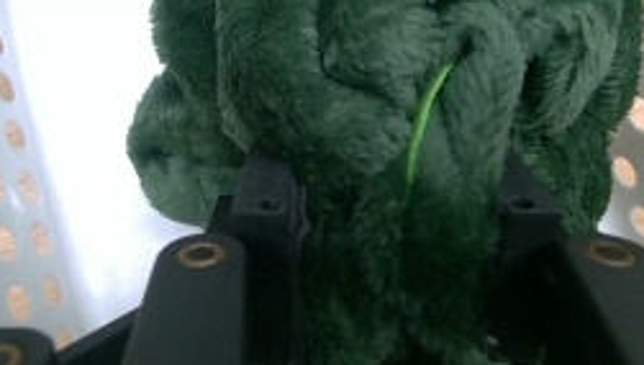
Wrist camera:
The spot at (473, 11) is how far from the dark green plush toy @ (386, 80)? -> Around 16 mm.
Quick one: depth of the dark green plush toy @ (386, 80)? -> I'd say 75 mm.
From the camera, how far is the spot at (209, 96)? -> About 97 mm.
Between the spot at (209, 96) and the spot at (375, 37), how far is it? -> Roughly 36 mm in a straight line.
